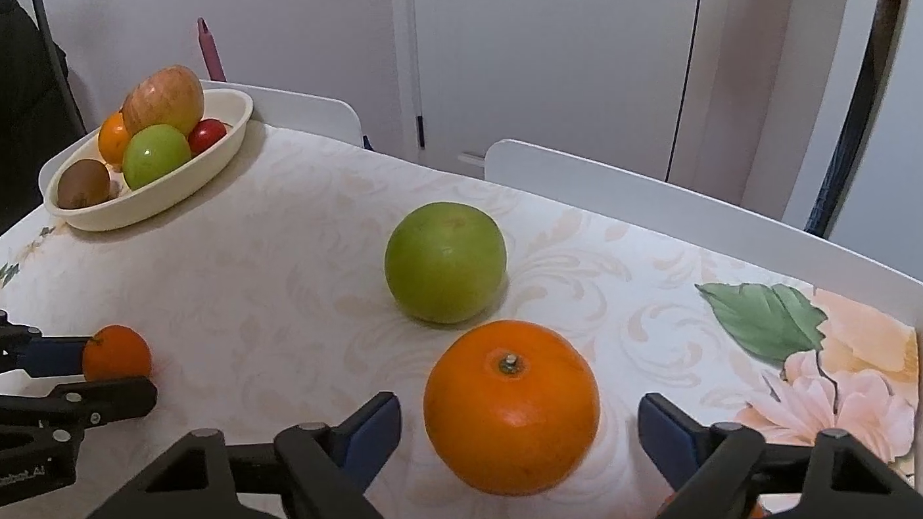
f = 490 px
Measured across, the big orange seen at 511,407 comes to 5.5 cm.
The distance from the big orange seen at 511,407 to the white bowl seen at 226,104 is 39.1 cm.
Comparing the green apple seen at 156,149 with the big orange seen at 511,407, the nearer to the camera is the big orange.
